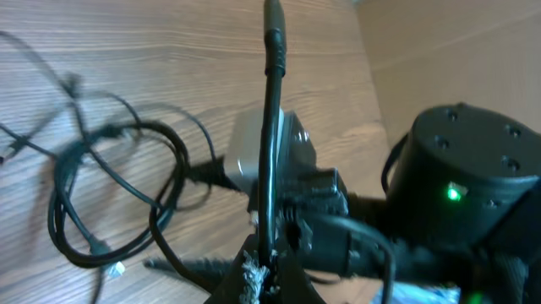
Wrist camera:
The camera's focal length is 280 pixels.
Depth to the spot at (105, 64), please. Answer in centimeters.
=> approx. 34.3 centimeters
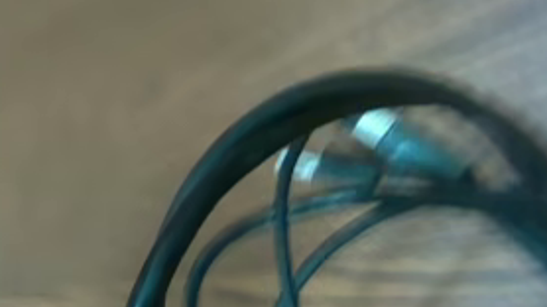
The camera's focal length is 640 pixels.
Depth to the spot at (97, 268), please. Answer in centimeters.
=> approx. 40.6 centimeters
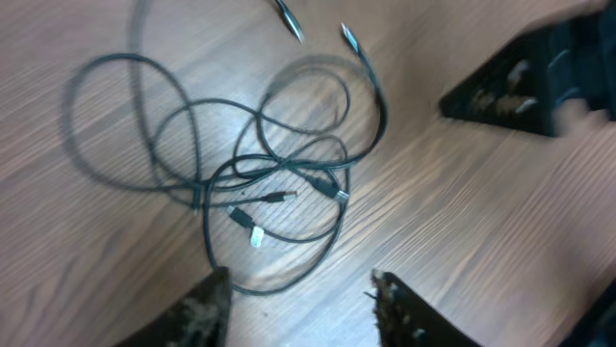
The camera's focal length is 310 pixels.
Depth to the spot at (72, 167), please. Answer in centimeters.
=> approx. 28.5 centimeters
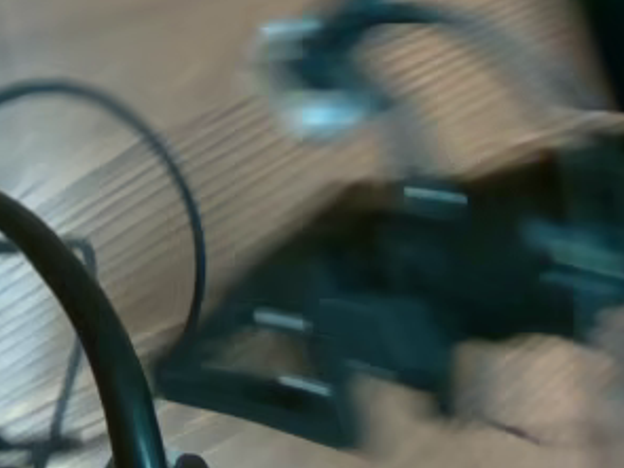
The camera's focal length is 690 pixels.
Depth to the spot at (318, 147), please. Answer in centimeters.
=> approx. 54.4 centimeters
